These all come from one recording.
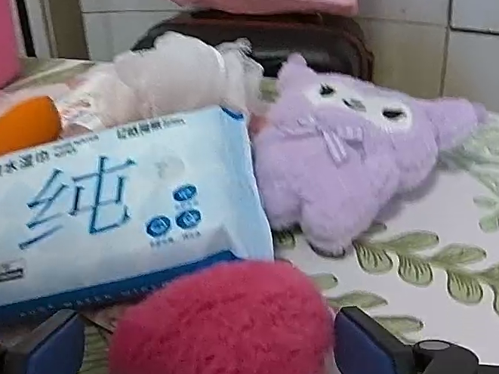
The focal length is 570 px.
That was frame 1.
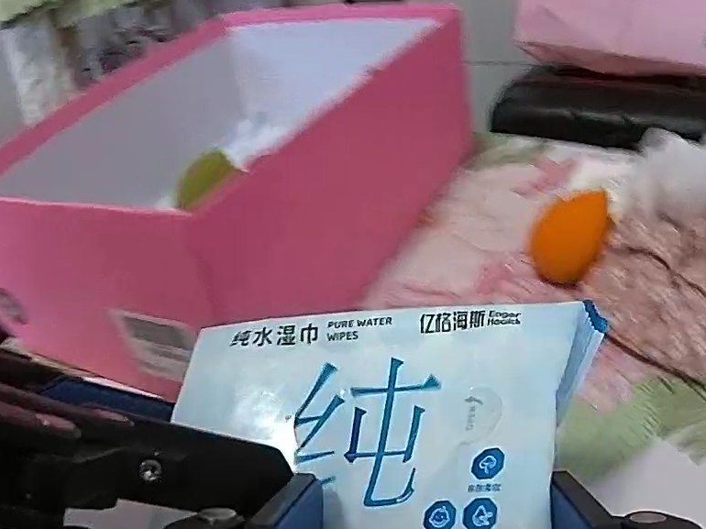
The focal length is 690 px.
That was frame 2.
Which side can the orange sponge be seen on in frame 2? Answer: right
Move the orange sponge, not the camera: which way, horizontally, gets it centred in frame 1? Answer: right
